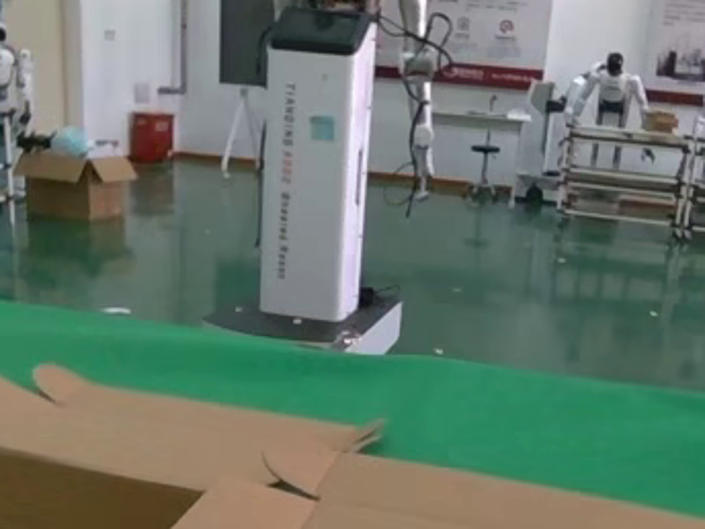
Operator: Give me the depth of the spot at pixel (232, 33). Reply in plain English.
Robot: The camera sees the spot at pixel (232, 33) at a depth of 681.3 cm.
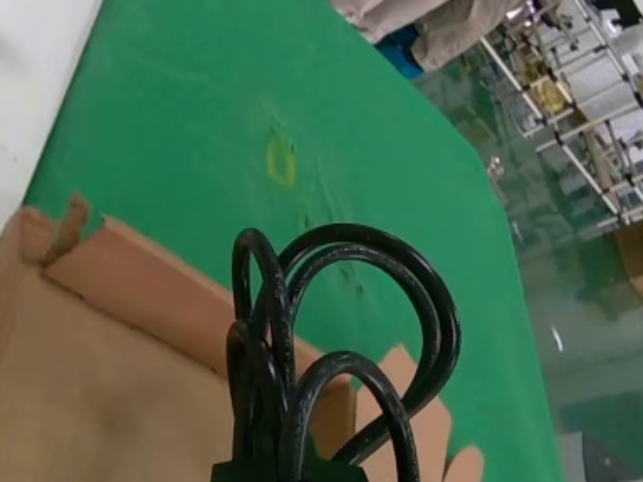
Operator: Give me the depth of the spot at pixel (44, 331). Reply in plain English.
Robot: The camera sees the spot at pixel (44, 331) at a depth of 28.6 cm.
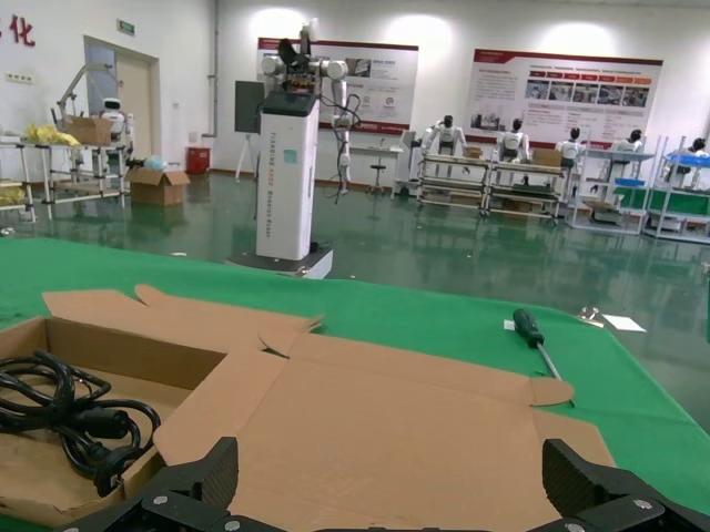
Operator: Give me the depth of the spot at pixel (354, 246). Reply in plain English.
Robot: The camera sees the spot at pixel (354, 246) at a depth of 408.8 cm.
